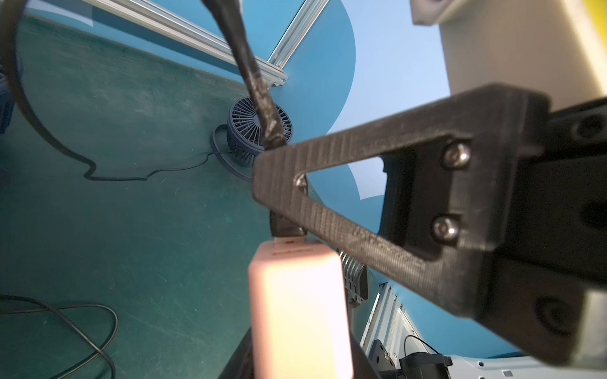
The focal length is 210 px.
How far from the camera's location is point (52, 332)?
175 mm

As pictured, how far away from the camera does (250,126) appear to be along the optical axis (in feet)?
1.242

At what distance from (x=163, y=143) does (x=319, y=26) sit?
1.545 ft

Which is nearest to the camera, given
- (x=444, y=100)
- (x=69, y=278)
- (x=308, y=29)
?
(x=444, y=100)

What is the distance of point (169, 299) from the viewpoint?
243mm

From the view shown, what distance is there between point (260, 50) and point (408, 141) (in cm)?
64.7

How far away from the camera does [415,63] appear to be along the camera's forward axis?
0.456m

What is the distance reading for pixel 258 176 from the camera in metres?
0.072

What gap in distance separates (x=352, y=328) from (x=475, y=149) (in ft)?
1.486

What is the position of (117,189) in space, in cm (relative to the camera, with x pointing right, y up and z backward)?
(-22.1, 1.5, -25.8)

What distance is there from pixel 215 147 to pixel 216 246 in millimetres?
183

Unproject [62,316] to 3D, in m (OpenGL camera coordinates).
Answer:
(-0.204, -0.092, -0.182)

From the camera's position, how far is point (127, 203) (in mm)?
258

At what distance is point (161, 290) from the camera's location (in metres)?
0.241

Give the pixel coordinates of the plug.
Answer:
[285, 226]

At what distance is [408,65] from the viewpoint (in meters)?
0.462

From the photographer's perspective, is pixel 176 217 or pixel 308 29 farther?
pixel 308 29

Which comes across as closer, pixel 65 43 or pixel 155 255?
pixel 155 255
